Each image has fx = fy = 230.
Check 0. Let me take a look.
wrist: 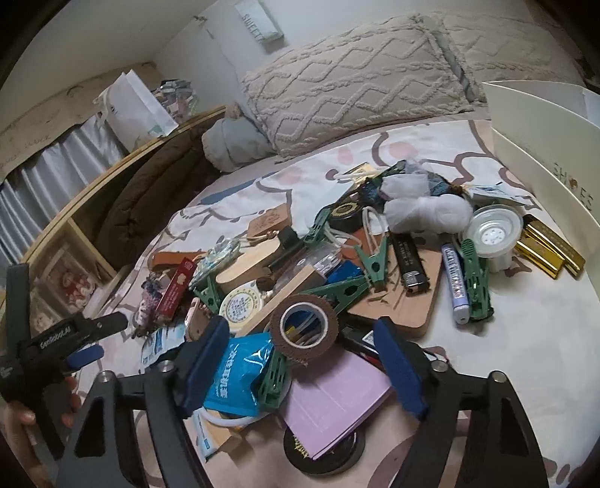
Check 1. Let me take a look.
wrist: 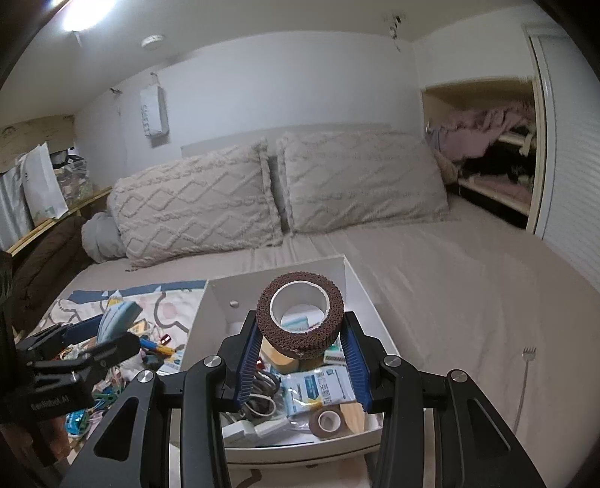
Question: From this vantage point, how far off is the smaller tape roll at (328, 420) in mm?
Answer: Around 239 mm.

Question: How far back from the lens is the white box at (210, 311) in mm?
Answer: Around 381 mm.

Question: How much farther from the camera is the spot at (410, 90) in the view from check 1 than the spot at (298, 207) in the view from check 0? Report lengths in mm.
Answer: 615 mm.

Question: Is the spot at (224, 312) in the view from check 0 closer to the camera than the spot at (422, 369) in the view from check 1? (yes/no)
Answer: Yes.

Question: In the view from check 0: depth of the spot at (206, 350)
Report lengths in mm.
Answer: Around 83 mm.

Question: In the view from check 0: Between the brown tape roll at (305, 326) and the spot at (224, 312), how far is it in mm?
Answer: Around 108 mm.

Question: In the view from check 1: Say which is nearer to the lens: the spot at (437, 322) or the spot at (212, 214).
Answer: The spot at (437, 322).

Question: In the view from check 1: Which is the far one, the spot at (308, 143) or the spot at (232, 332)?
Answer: The spot at (308, 143).

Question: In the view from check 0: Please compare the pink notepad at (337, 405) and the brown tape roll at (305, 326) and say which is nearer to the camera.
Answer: The pink notepad.

